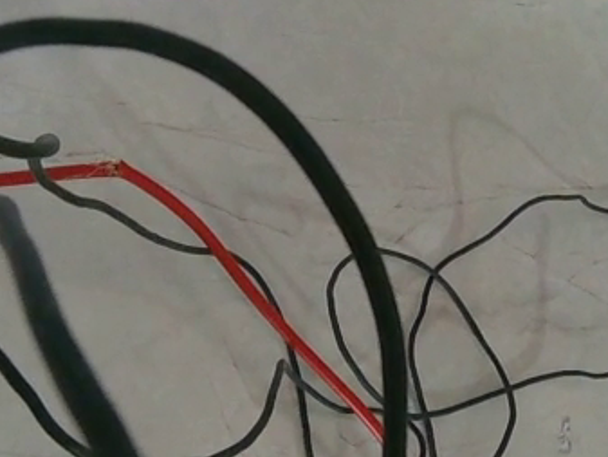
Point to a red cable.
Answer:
[208,235]

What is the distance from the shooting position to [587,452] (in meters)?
0.209

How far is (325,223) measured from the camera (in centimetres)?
21.9

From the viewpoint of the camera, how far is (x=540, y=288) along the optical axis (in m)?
0.228

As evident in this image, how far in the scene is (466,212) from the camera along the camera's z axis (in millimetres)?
233

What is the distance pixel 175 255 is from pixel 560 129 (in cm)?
14.7

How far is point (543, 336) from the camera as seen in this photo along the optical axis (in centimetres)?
22.1

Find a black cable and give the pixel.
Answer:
[316,176]

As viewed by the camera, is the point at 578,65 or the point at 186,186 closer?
the point at 186,186

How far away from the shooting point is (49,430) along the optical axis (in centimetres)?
17.9

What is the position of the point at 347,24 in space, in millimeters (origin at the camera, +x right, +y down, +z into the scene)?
(16, -72, 251)

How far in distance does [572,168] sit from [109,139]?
0.158 m

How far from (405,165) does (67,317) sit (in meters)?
0.114

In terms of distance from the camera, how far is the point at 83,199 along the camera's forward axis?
0.671 ft

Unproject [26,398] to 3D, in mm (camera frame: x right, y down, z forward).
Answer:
(-69, 43, 181)

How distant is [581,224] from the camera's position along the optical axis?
24.1 cm

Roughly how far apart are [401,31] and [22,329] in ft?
0.525

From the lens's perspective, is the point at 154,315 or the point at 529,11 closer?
the point at 154,315

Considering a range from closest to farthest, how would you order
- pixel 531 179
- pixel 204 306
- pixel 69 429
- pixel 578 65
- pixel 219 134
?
pixel 69 429, pixel 204 306, pixel 219 134, pixel 531 179, pixel 578 65
